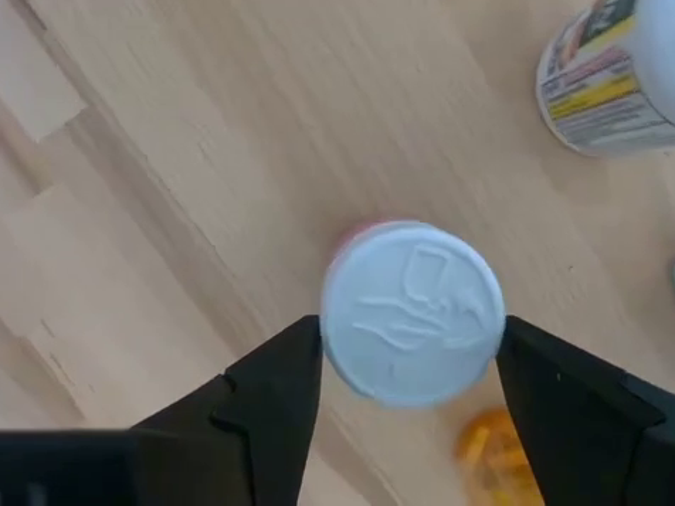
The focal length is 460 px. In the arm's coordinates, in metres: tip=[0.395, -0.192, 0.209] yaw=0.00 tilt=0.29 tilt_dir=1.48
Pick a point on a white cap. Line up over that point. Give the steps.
White cap: pixel (413, 315)
Where the gripper would land: (413, 332)
Gap right in the image ≈ -0.002 m
Gap up in the image ≈ 0.007 m
Image right, in the arm's axes = (cos(yaw), sin(yaw)) = (cos(0.00), sin(0.00)) = (1.000, 0.000)
Image up, in the arm's axes = (-sin(yaw), cos(yaw)) = (0.000, 1.000)
Move = gap right * image right + gap up * image up = -0.002 * (1.000, 0.000) + 0.007 * (0.000, 1.000) = (-0.002, 0.007) m
Target = tip + move = (0.395, -0.192) + (-0.002, 0.007) = (0.393, -0.185) m
Distance to move = sqrt((-0.002)^2 + 0.007^2) = 0.007 m
Lined up already (within 0.02 m)? 0.007 < 0.02, so yes
